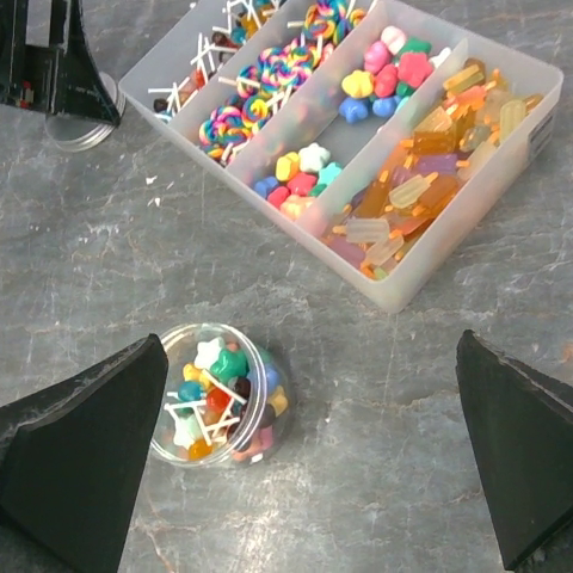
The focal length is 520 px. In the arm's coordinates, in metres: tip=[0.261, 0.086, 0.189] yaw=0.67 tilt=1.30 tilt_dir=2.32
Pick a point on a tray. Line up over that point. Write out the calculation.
Tray: at (297, 116)
Where the gripper would land: (401, 428)
Error right in the image ≈ -0.054 m
Error up in the image ≈ 0.217 m
Image right, in the arm's axes = (cos(yaw), sin(yaw)) = (cos(0.67), sin(0.67)) = (0.784, 0.621)
Image up, in the arm's axes = (-sin(yaw), cos(yaw)) = (-0.621, 0.784)
Move = error right × image right + error up × image up = -0.054 × (0.784, 0.621) + 0.217 × (-0.621, 0.784) = (-0.177, 0.137) m
New position = tip + move = (0.261, 0.086) + (-0.177, 0.137) = (0.084, 0.223) m
Length of the move = √((-0.177)² + 0.137²) = 0.224 m
Lined up to begin with (within 0.02 m)? 0.224 ≥ 0.02, so no
